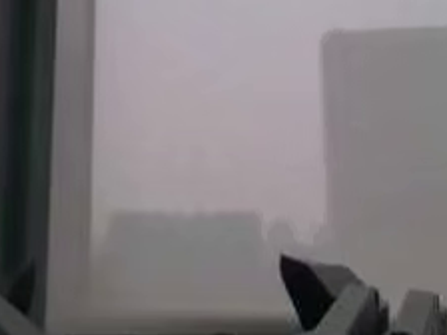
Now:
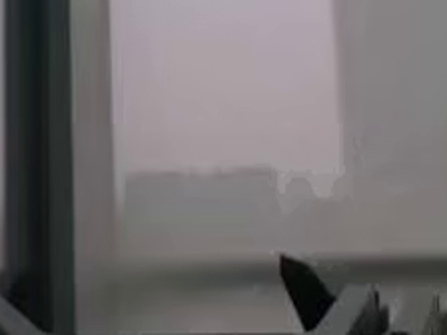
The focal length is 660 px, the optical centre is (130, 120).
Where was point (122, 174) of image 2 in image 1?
[102, 213]
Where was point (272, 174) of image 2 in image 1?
[255, 219]
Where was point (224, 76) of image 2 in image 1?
[211, 121]
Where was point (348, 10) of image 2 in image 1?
[335, 62]
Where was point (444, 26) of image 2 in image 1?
[428, 82]
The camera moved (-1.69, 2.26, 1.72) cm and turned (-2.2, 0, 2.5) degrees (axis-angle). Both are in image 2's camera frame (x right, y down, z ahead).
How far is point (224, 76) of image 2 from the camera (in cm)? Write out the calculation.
Same point in image 1: (211, 121)
Lens distortion: small
With the camera's turn undone = (211, 121) rotated by (2.2, 0, -2.5) degrees = (210, 92)
Parallax in y = 92 - 76 = 16 px
Pixels from centre = 92 - 120 = -28 px
Depth = (focal length * move down - pixels from centre * move ahead) / parallax = (660 * 2.26 - (-28) * 1.72) / 16 = (1491.6 - (-48.16)) / 16 = 1539.76 / 16 = 96.2 cm
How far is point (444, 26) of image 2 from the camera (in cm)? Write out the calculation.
Same point in image 1: (428, 82)
Lens distortion: small
With the camera's turn undone = (428, 82) rotated by (2.2, 0, -2.5) degrees = (426, 43)
Parallax in x = 426 - 444 = -18 px
Pixels from centre = 426 - 130 = 296 px
Depth = (focal length * move right - pixels from centre * move ahead) / parallax = (660 * (-1.69) - 296 * 1.72) / (-18) = (-1115.4 - 509.12) / (-18) = -1624.52 / (-18) = 90.3 cm
